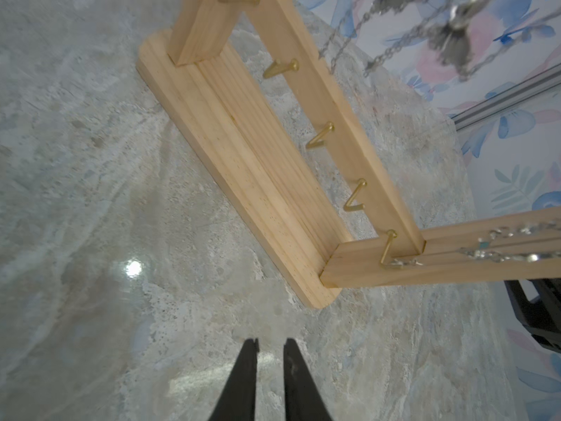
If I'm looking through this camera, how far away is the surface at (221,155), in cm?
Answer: 18.4 cm.
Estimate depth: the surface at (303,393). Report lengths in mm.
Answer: 65 mm.
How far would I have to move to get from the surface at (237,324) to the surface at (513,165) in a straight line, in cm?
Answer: 69.7 cm.
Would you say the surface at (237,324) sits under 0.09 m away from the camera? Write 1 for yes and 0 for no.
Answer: 0
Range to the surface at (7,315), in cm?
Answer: 10.6 cm.
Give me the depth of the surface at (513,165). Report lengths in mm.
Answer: 554 mm.
